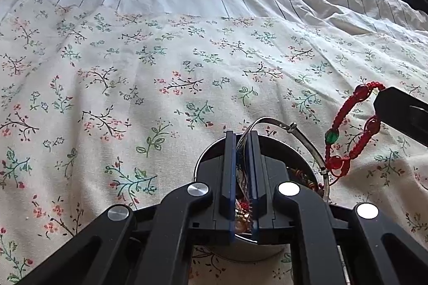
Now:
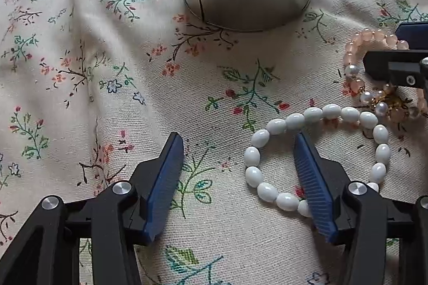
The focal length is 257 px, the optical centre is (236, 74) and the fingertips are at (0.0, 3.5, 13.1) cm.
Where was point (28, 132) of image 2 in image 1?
[13, 260]
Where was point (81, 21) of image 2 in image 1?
[82, 187]
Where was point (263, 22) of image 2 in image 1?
[248, 257]
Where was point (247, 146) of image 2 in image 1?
out of view
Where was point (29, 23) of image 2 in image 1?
[24, 139]
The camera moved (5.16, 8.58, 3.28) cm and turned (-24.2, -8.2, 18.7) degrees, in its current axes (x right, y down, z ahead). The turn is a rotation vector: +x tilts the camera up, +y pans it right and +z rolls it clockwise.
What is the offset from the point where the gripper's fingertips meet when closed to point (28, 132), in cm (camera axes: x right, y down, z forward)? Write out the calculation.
In image 1: (13, 260)
Lens distortion: noticeable, but triangulation still works here
With the camera's turn undone = (13, 260) rotated by (24.2, 8.2, -18.7) degrees = (141, 158)
Shift in x = 141 - 28 = 113 px
Pixels from centre = 141 - 236 = -95 px
Depth = (focal length · move right - pixels from centre · move ahead) / shift = (257 · 5.16 - (-95) · 3.28) / 113 = (1326.12 - (-311.6)) / 113 = 1637.72 / 113 = 14.5 cm
Right of the camera ≈ -16.0 cm
Down from the camera ≈ 4.5 cm
From the fingertips = (right, down, depth) - fingertips = (-16.0, 4.5, 14.5) - (0.0, 3.5, 13.1) = (-16.0, 1.0, 1.4) cm
Between the fingers? no
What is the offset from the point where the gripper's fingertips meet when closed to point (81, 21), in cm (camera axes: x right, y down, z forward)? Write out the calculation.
In image 1: (82, 187)
Lens distortion: too large to triangulate
Depth by eye ≈ 17.7 cm
Right of the camera ≈ -12.5 cm
Down from the camera ≈ -4.3 cm
From the fingertips = (right, down, depth) - fingertips = (-12.5, -4.3, 17.7) - (0.0, 3.5, 13.1) = (-12.5, -7.8, 4.6) cm
Between the fingers? no
